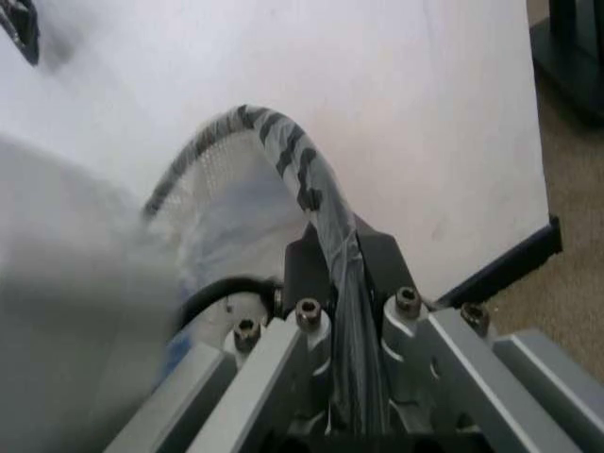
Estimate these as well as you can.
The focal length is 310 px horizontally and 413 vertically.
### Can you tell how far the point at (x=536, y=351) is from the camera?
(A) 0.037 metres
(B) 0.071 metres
(B)

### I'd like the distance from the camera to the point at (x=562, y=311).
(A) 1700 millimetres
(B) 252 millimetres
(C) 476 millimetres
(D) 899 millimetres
(C)

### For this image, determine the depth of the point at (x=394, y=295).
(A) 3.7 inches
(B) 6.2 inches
(A)

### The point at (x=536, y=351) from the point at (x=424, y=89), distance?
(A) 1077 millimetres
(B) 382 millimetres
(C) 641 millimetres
(B)

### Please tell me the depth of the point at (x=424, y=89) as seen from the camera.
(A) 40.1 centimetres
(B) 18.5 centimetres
(A)

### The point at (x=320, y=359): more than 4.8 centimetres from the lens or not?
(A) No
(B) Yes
(B)

